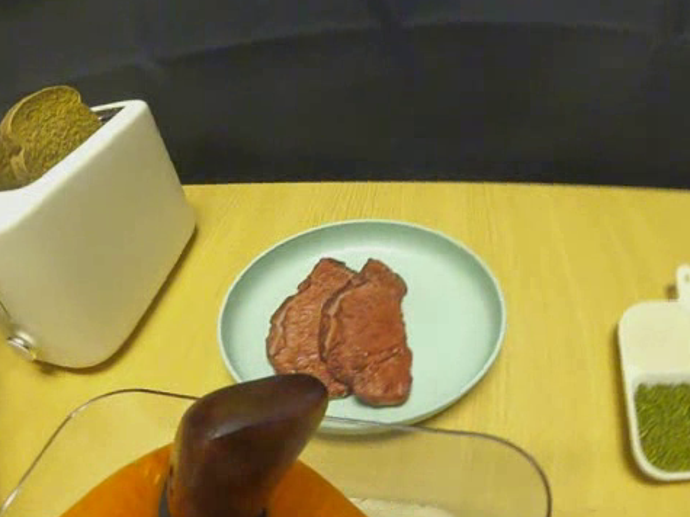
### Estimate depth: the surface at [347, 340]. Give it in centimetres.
31.6

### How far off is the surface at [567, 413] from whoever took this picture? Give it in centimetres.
27.3

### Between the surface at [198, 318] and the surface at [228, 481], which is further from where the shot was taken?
surface at [198, 318]

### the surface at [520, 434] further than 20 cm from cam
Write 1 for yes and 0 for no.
1

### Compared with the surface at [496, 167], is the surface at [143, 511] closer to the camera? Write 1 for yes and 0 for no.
1

